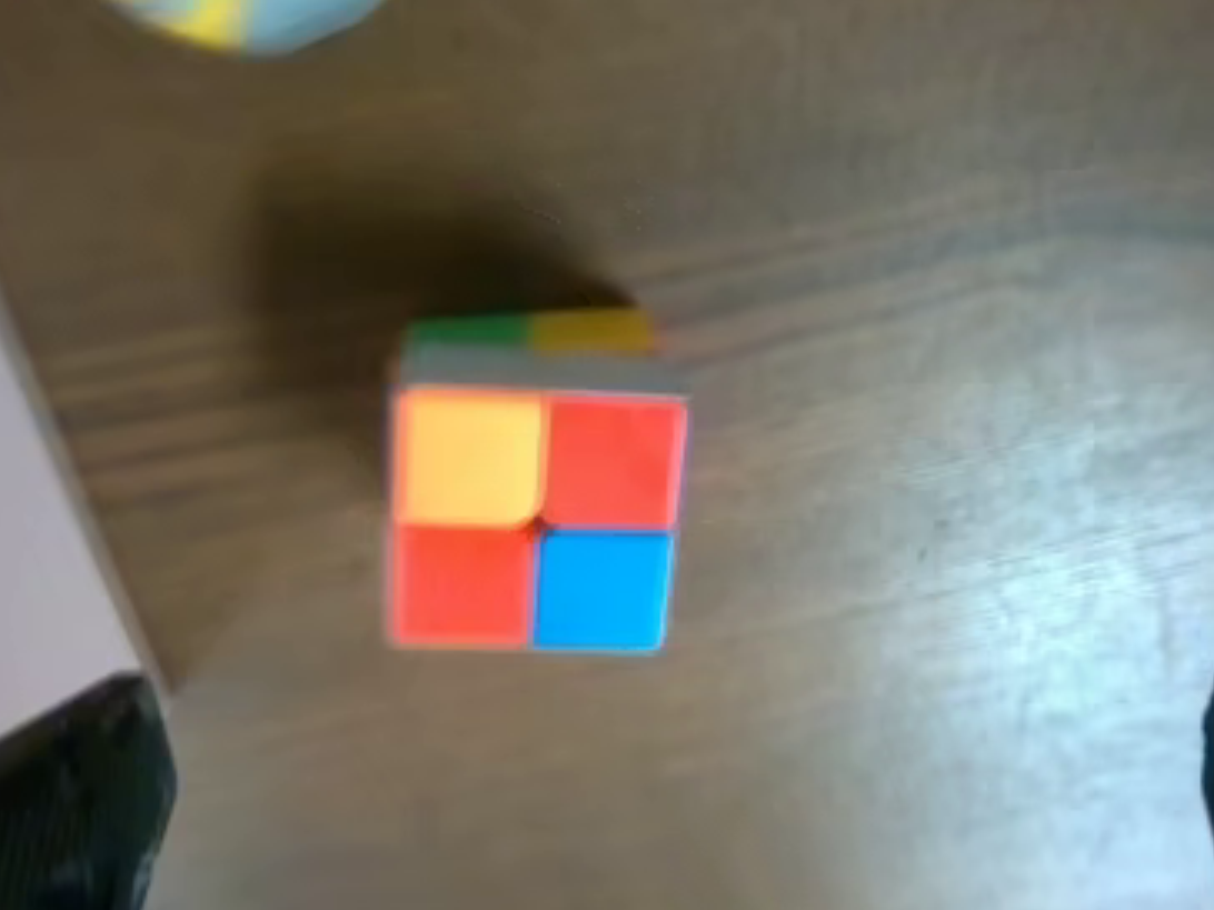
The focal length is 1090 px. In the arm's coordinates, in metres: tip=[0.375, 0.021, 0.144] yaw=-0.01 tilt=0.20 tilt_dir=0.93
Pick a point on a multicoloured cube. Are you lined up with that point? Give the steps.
Multicoloured cube: at (538, 395)
Spot straight below the gripper: (593, 396)
Error right in the image ~ -0.010 m
Error up in the image ~ 0.001 m
Image right, in the arm's axes = (cos(yaw), sin(yaw)) = (cos(-0.01), sin(-0.01)) = (1.000, -0.010)
Image up, in the arm's axes = (-sin(yaw), cos(yaw)) = (0.010, 1.000)
Move = error right * image right + error up * image up = -0.010 * (1.000, -0.010) + 0.001 * (0.010, 1.000) = (-0.010, 0.001) m
New position = tip + move = (0.375, 0.021) + (-0.010, 0.001) = (0.365, 0.022) m
Length of the move = sqrt((-0.010)**2 + 0.001**2) = 0.010 m
Lined up (within 0.02 m)? 0.010 < 0.02, so yes
